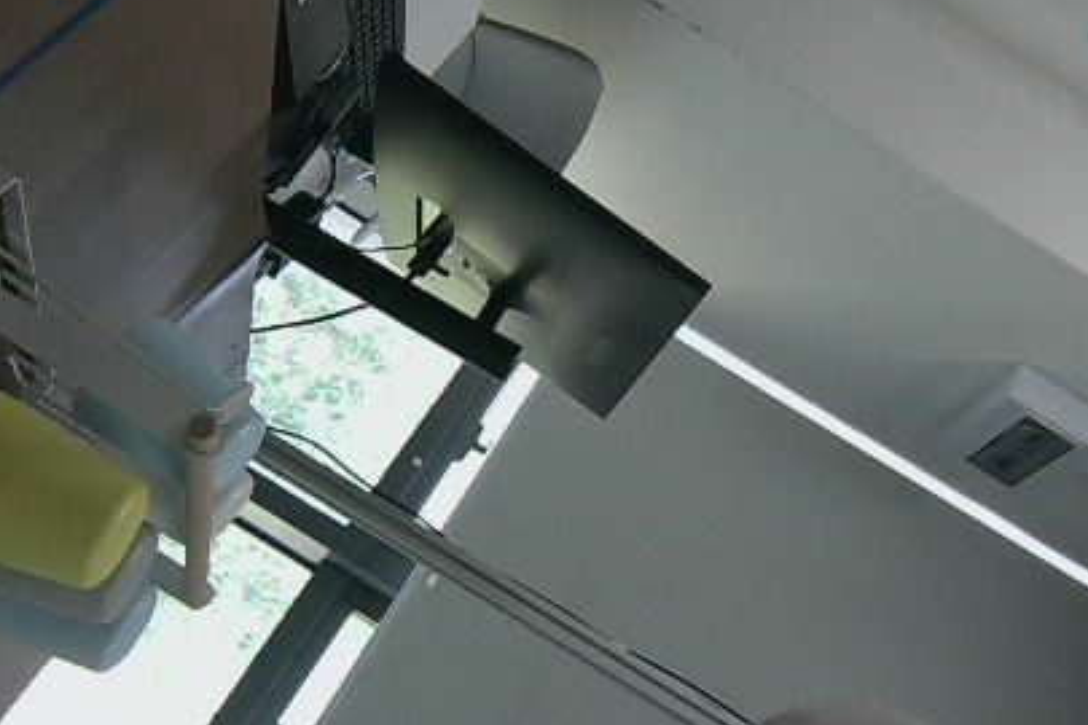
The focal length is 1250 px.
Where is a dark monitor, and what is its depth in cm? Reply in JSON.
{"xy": [519, 251], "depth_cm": 111.0}
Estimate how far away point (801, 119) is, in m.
2.347
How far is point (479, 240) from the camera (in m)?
1.151
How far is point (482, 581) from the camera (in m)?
1.353
